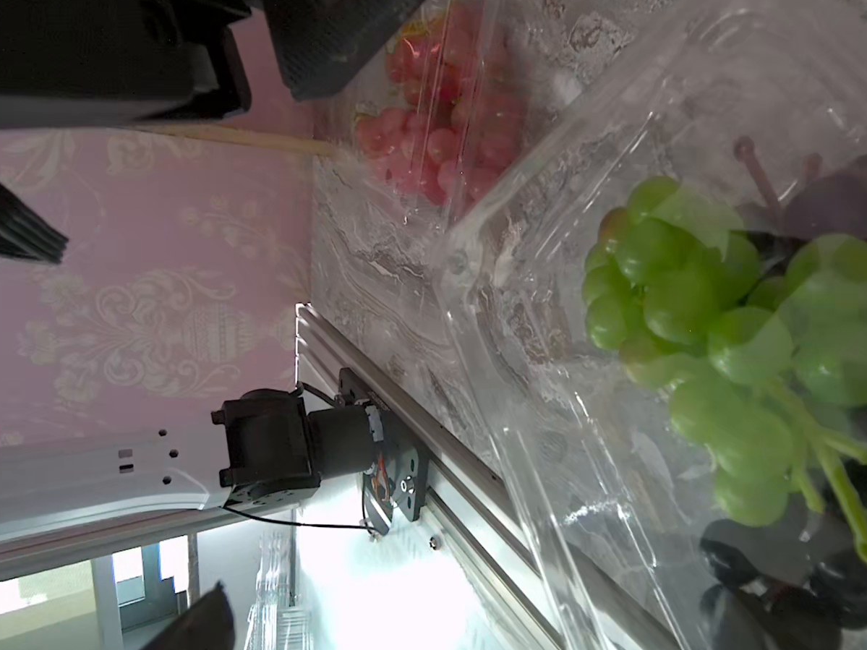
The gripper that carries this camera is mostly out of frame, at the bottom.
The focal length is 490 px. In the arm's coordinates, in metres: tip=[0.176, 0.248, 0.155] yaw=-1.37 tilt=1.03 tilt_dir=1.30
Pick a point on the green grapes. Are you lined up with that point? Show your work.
Green grapes: at (732, 321)
Going straight down, the gripper lands at: (806, 476)
Error right in the picture ≈ 0.011 m (measured in the arm's xy plane; from this camera angle, the point appears left of the landing spot)
Error up in the picture ≈ 0.054 m
Picture right, in the arm's axes = (cos(yaw), sin(yaw)) = (cos(-1.37), sin(-1.37)) = (0.199, -0.980)
Picture up, in the arm's axes = (-sin(yaw), cos(yaw)) = (0.980, 0.199)
Move = error right × picture right + error up × picture up = 0.011 × (0.199, -0.980) + 0.054 × (0.980, 0.199) = (0.055, 0.000) m
Target = tip + move = (0.176, 0.248) + (0.055, 0.000) = (0.231, 0.248) m
Distance to move = √(0.055² + 0.000²) = 0.055 m
Lined up (within 0.02 m)? 0.055 ≥ 0.02, so no
